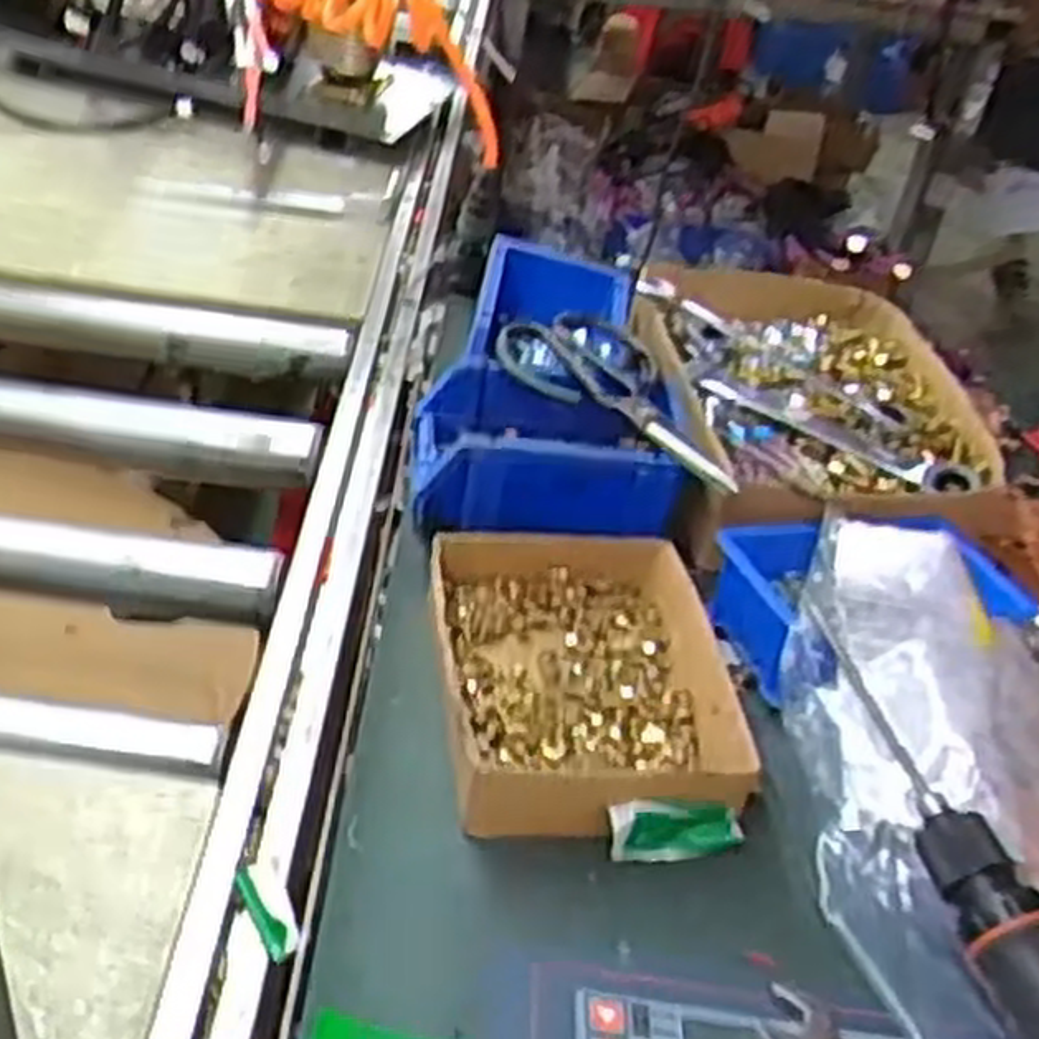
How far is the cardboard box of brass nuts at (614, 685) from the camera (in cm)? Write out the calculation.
Edges: (441, 698), (740, 700)
Physical size ≈ 15.1 cm
Size in the image = sqrt((740 - 441)^2 + (700 - 698)^2) = 299 px
Focal length ≈ 1270 px
Distance = focal length * physical size / size in the image = 1270 * 15.1 / 299 = 64.1 cm
